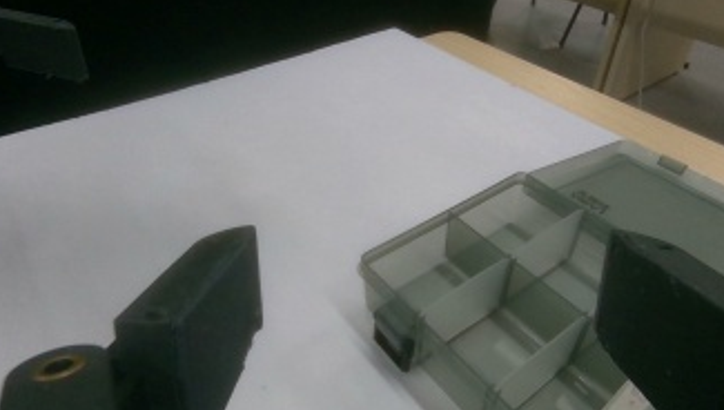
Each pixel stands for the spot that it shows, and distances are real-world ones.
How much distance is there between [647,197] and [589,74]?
1.785 m

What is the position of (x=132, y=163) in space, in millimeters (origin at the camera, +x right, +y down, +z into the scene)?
(-181, -32, 394)

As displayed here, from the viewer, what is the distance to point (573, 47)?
6.867ft

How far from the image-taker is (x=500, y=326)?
0.262 meters

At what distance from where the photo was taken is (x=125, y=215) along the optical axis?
347mm

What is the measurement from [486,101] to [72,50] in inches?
13.55

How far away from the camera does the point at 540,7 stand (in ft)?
8.084

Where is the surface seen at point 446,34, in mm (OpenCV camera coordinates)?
(113, -225, 642)

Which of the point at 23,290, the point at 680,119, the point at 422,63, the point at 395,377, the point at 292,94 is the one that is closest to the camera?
the point at 395,377

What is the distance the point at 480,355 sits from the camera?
0.817 feet

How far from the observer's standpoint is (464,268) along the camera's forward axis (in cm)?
28.8

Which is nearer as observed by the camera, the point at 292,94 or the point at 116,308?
the point at 116,308

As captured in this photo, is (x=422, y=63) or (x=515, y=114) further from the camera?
(x=422, y=63)

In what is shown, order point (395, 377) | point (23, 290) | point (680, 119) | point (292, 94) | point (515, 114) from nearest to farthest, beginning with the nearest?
1. point (395, 377)
2. point (23, 290)
3. point (515, 114)
4. point (292, 94)
5. point (680, 119)

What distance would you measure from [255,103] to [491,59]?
28.9 centimetres

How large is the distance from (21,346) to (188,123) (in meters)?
0.230

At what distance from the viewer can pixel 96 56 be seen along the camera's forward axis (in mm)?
809

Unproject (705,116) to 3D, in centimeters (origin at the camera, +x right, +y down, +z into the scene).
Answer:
(118.7, -30.5, 162.0)

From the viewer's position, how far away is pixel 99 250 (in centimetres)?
32.1

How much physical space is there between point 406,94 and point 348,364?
0.297 metres

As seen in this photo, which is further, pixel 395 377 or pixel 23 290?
pixel 23 290

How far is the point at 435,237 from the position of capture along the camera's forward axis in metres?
0.282

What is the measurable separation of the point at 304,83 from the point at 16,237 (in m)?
0.276
